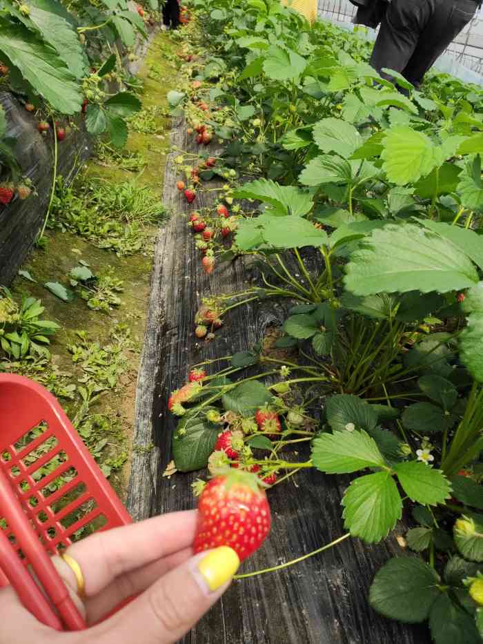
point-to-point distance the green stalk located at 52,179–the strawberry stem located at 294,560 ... 84.4 cm
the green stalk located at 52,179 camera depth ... 117.5 cm
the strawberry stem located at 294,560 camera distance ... 68.2 cm
